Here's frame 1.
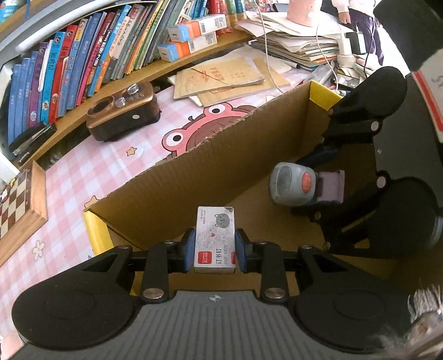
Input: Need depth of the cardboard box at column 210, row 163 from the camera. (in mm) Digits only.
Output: 176
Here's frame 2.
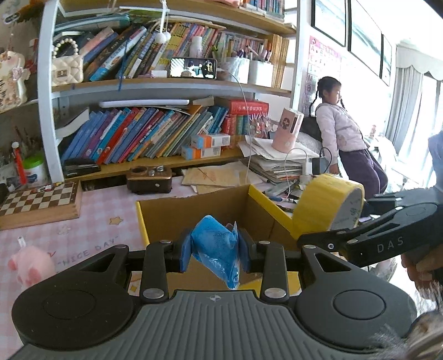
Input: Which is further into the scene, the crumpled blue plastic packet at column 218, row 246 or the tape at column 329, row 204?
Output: tape
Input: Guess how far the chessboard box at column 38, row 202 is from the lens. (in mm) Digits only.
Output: 408
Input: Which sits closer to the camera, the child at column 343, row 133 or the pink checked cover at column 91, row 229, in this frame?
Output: pink checked cover
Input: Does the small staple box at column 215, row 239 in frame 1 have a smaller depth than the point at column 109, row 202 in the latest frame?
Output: yes
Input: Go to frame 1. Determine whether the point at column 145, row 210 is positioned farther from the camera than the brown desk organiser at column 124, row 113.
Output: no
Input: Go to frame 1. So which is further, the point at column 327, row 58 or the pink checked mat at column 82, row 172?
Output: point at column 327, row 58
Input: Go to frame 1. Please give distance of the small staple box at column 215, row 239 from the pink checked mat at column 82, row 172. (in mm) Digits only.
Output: 299
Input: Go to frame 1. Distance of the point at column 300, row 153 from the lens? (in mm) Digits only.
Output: 258
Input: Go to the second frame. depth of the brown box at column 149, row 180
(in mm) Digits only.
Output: 566
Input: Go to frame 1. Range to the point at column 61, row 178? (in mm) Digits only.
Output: 321
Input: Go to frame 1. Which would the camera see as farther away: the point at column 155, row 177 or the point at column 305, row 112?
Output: point at column 305, row 112
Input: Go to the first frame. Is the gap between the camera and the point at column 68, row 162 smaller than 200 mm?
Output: no
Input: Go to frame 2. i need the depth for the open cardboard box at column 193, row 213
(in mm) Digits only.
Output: 408
